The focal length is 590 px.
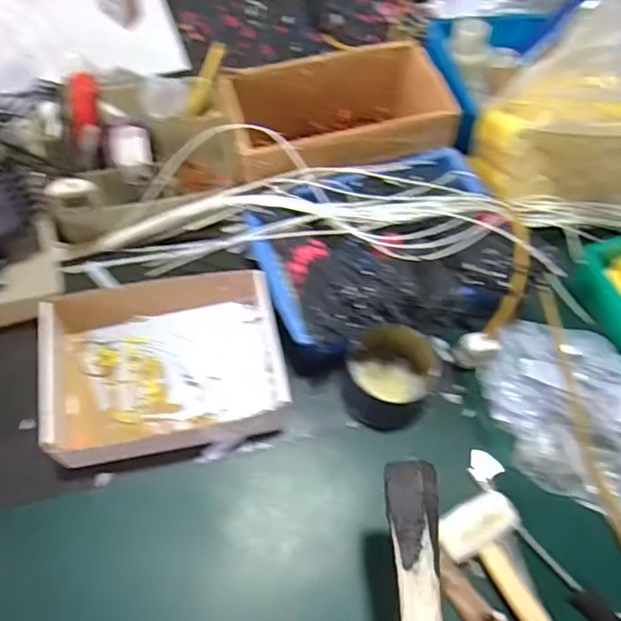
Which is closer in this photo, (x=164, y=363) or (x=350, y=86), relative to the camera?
(x=164, y=363)

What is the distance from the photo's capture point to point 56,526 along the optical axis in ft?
1.997

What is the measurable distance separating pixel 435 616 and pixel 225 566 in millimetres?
252

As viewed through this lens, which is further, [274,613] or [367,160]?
[367,160]

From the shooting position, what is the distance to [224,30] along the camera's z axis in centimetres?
101.6

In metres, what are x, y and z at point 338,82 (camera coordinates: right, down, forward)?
(0.037, -0.308, 0.803)

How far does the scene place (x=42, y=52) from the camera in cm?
85.8

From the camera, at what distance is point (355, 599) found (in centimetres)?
58.7

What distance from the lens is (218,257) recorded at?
0.794 metres

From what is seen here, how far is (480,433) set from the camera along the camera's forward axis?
2.282 feet

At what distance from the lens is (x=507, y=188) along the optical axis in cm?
78.8

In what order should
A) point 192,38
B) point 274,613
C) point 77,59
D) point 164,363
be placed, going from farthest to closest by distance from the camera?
point 192,38
point 77,59
point 164,363
point 274,613

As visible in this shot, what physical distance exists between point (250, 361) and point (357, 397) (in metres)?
0.133

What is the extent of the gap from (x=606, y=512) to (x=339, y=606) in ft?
1.017

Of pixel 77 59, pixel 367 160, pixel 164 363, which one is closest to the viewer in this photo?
pixel 164 363

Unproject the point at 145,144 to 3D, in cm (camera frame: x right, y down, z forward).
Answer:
(-20.5, -20.7, 73.4)

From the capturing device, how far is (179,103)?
0.721 m

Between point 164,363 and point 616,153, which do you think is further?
point 616,153

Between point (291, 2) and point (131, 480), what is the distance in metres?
0.875

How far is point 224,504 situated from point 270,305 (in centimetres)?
22.4

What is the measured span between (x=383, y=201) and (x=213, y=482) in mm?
368

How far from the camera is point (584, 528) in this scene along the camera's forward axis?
24.83 inches

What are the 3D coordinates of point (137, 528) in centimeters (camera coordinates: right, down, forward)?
(-18.1, 22.8, 61.3)
